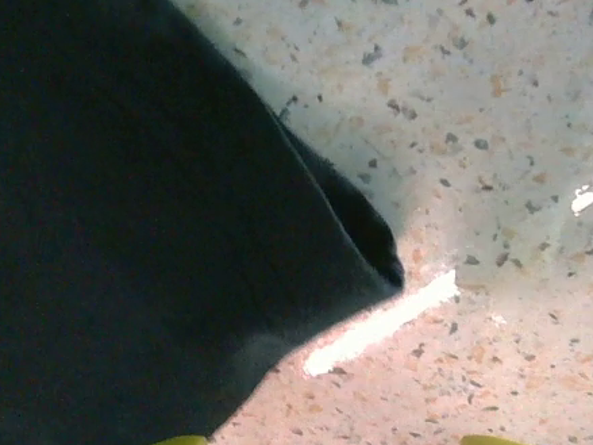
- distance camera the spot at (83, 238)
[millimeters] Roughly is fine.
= 123
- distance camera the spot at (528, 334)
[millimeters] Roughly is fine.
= 108
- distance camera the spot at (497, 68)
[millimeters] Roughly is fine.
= 87
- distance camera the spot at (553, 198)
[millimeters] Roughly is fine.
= 94
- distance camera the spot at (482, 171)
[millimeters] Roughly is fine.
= 95
